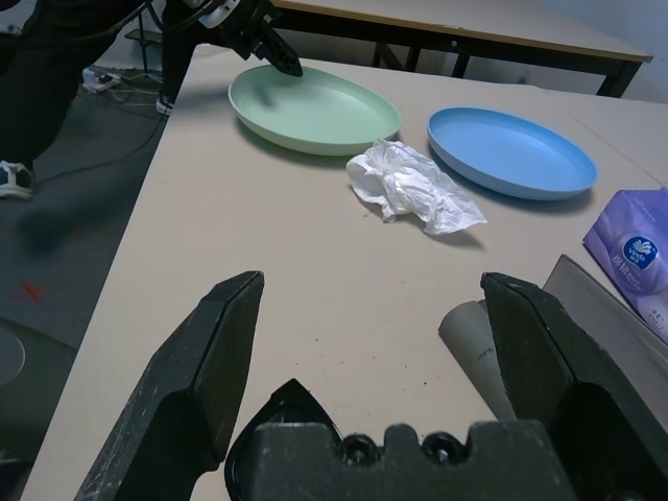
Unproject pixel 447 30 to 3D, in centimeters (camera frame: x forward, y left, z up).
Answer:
(104.5, -29.6, 55.7)

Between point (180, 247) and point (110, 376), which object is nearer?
point (110, 376)

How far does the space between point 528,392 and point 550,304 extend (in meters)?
0.021

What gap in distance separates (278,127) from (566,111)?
502 millimetres

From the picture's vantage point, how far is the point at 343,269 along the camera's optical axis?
29.0 centimetres

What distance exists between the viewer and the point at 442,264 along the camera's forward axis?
1.029ft

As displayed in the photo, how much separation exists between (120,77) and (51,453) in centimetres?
269.8

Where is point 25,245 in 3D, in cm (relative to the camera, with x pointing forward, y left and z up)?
(126.8, 96.0, 0.7)

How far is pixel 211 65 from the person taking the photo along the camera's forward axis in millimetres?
535

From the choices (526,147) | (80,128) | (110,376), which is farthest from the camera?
(80,128)

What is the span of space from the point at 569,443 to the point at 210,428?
0.071 m

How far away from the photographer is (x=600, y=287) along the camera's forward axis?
9.46 inches

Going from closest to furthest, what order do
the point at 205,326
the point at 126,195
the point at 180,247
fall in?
the point at 205,326, the point at 180,247, the point at 126,195

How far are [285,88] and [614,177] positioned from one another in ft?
1.360

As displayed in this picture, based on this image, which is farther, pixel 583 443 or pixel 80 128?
pixel 80 128

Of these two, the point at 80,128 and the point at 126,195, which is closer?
the point at 126,195

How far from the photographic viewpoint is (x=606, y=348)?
0.240 meters

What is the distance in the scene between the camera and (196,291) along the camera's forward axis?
251mm

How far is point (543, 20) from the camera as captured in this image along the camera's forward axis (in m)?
1.361

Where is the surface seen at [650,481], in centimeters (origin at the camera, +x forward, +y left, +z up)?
(6.3, -4.9, -3.6)

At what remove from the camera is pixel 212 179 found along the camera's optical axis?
1.126 feet

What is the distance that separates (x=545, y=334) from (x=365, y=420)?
0.142 m

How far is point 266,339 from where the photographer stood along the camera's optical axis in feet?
0.770
